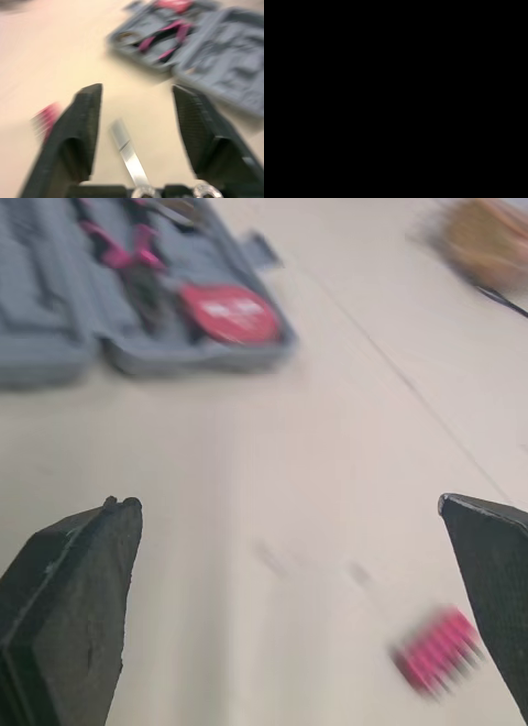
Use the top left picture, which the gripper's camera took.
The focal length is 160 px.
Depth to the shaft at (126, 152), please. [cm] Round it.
19 cm
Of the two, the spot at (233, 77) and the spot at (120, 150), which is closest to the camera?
The spot at (120, 150)
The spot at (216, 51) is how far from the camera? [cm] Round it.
27 cm
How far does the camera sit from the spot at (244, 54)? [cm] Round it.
26 cm
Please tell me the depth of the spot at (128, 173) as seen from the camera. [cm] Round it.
17 cm
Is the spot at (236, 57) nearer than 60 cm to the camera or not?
Yes
